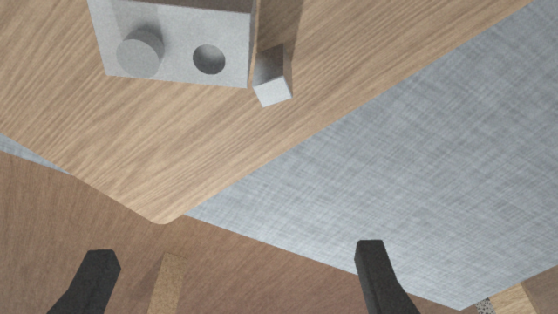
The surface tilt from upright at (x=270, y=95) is 90°.
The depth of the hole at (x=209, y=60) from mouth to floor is 12 millimeters.
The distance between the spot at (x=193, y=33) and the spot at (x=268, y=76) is 64 millimeters.
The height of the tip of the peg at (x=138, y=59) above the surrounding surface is 13 millimeters.
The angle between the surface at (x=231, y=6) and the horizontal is 90°.
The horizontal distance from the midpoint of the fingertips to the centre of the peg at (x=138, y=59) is 71 millimeters.
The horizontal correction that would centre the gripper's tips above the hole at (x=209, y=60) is 32 millimeters.
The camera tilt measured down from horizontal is 48°.
